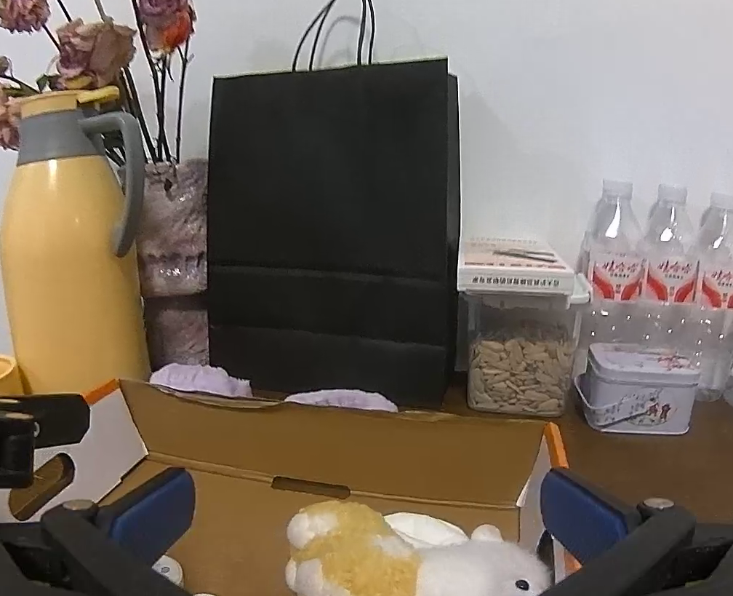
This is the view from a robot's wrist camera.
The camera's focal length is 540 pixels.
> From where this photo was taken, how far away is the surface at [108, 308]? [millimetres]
450 millimetres.
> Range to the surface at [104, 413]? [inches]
Roughly 14.6 inches.
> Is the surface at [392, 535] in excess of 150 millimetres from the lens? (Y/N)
Y.
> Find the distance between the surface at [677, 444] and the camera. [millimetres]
About 422 millimetres from the camera.
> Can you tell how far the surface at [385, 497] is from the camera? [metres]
I'd say 0.363 metres.
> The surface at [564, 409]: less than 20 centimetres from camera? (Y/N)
N.
